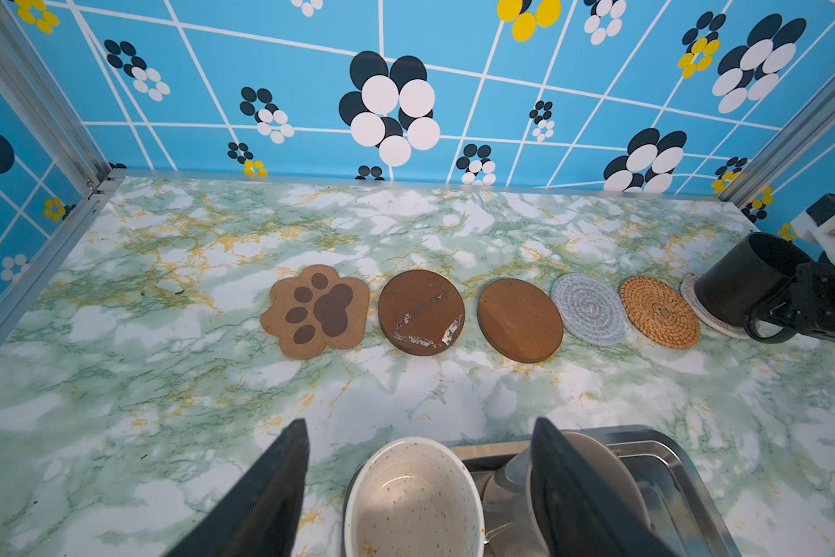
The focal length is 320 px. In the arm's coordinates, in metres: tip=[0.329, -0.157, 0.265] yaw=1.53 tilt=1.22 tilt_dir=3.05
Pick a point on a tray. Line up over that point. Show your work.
Tray: at (688, 462)
Where the gripper would land: (374, 527)
Gap right in the picture ≈ 0.312 m
Gap up in the picture ≈ 0.046 m
Picture right, in the arm's axes = (cos(yaw), sin(yaw)) = (cos(1.53), sin(1.53)) = (0.041, 0.999)
Picture up, in the arm's axes = (-sin(yaw), cos(yaw)) = (-0.999, 0.041)
Move = gap right × picture right + gap up × picture up = 0.312 × (0.041, 0.999) + 0.046 × (-0.999, 0.041) = (-0.033, 0.314) m
Target = tip + move = (0.329, -0.157) + (-0.033, 0.314) = (0.296, 0.157) m
Length of the move = √((-0.033)² + 0.314²) = 0.316 m
Lined up before the move (within 0.02 m)? 0.316 ≥ 0.02, so no
